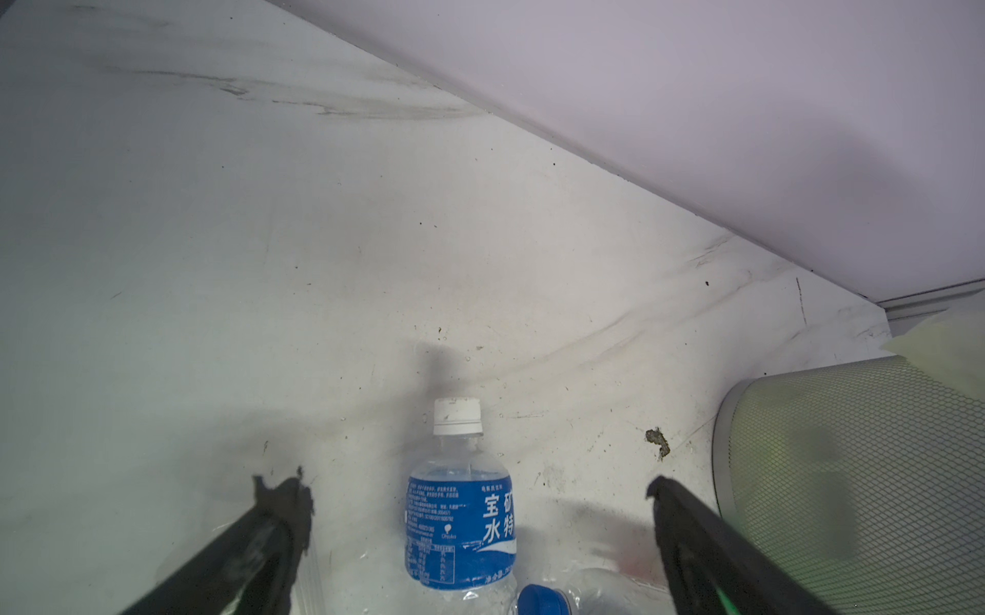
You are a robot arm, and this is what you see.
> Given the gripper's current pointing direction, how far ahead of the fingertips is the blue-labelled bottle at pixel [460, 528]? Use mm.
Along the tool axis, the blue-labelled bottle at pixel [460, 528] sits beyond the tool tip by 48 mm.
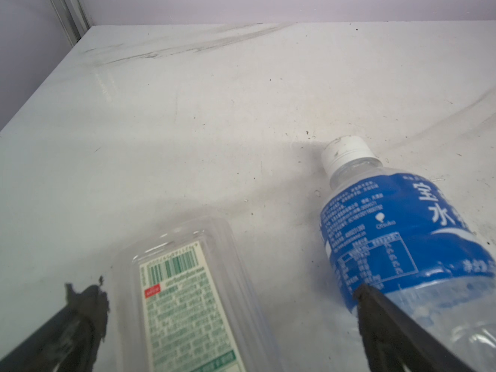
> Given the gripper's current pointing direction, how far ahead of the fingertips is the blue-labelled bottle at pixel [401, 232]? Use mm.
Along the tool axis, the blue-labelled bottle at pixel [401, 232] sits beyond the tool tip by 18 mm.
